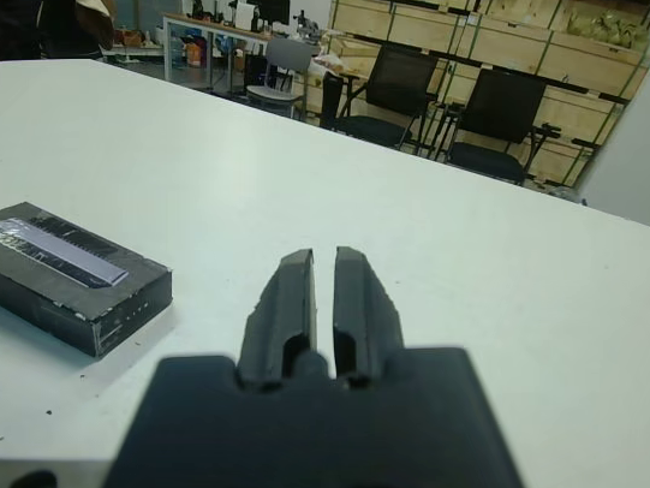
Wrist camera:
Which would the camera see as farther away: pixel (300,109) or pixel (314,156)? -> pixel (300,109)
quick check: pixel (67,298) or pixel (600,102) closer to cam? -> pixel (67,298)
Pixel (556,146) is how far from the camera? Measure in meters. Number only. -> 2.29
